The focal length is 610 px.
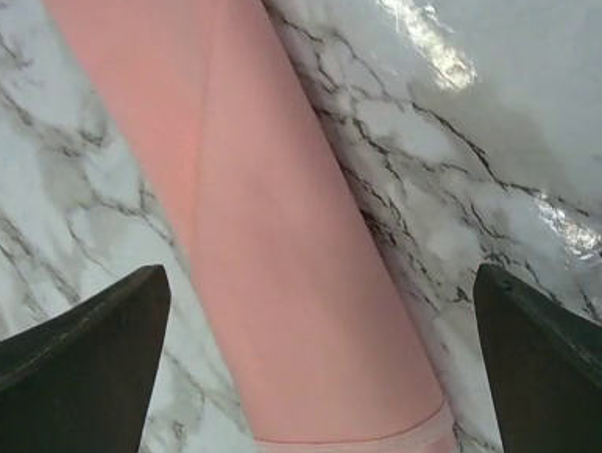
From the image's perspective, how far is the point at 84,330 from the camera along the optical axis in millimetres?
106

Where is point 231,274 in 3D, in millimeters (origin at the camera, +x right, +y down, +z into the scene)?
(-24, 16, 218)

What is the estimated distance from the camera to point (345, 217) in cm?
19.2

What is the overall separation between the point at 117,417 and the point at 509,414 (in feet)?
0.247

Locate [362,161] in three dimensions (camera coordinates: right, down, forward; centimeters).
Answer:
(2.0, -2.1, 20.0)

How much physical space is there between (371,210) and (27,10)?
184mm

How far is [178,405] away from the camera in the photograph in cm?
31.3

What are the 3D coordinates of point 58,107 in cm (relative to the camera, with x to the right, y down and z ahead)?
(-11.0, -5.5, 28.5)

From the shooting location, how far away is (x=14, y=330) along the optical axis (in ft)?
1.277

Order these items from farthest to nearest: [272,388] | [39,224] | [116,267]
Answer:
[39,224] > [116,267] > [272,388]

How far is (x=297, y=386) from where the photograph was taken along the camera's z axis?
8.49 inches

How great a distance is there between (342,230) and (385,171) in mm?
25

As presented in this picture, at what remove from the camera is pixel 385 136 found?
0.192 meters

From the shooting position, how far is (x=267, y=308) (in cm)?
21.4

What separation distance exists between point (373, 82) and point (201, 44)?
56mm

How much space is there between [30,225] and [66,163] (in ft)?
0.193

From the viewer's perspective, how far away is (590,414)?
0.079 metres

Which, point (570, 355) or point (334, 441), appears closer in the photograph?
point (570, 355)

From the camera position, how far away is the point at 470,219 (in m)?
0.185

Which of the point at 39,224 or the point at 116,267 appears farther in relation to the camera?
the point at 39,224

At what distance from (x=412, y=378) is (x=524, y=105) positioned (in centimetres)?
9.5

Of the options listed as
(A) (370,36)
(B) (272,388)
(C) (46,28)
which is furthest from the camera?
(C) (46,28)

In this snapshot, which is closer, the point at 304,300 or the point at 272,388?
the point at 304,300
